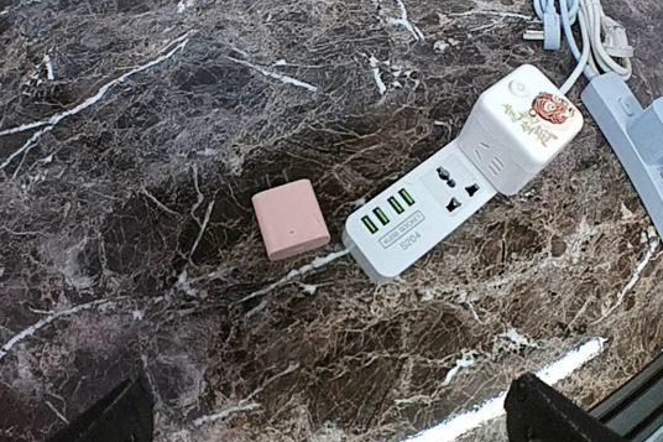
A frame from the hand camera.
Query: Dragging the mouse pointer from the white power strip @ (411, 218) to the pink block @ (292, 224) in this image, which way would it move, left or right?
A) left B) right
Result: A)
Query: If someone said the pink block @ (292, 224) is to the right of the white power strip @ (411, 218) in this photo, would they be wrong?
A) yes B) no
Result: A)
